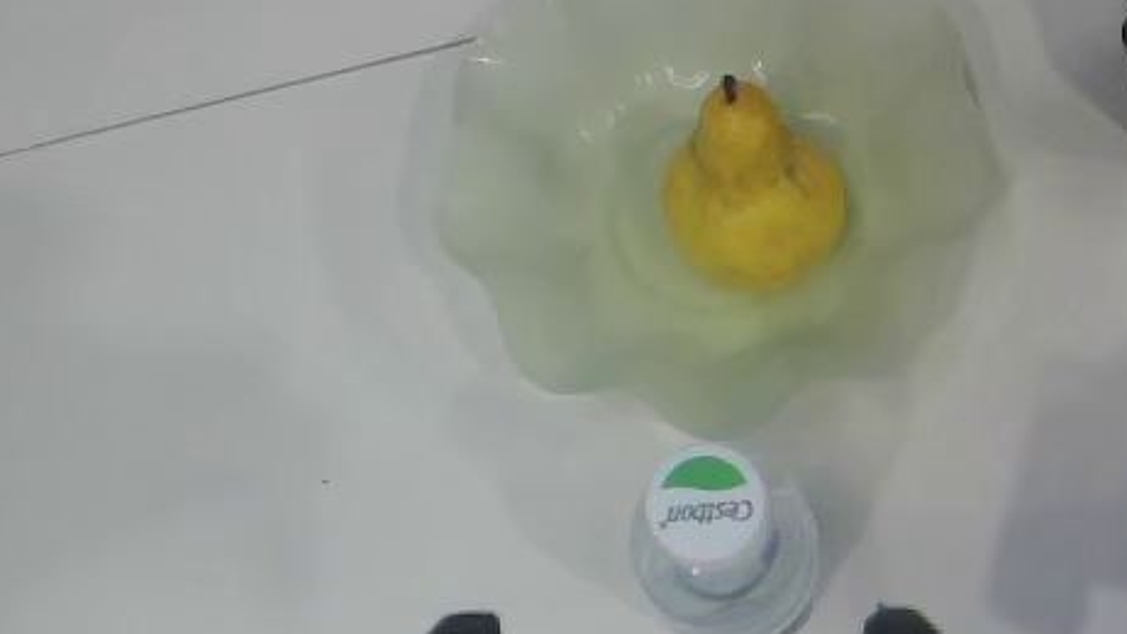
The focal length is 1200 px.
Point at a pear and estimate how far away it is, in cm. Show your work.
Pixel: (754, 196)
Opposite edges: (691, 139), (813, 266)
Span in pixels = √((813 − 691)² + (266 − 139)²) = 176 px
Physical span ≈ 7.0 cm
Depth = focal length × physical span ÷ span in pixels = 1200 × 7.0 ÷ 176 = 47.7 cm
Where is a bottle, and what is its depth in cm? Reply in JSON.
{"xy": [720, 537], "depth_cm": 30.2}
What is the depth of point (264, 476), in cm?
50.8
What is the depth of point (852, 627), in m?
0.46
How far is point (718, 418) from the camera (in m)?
0.44
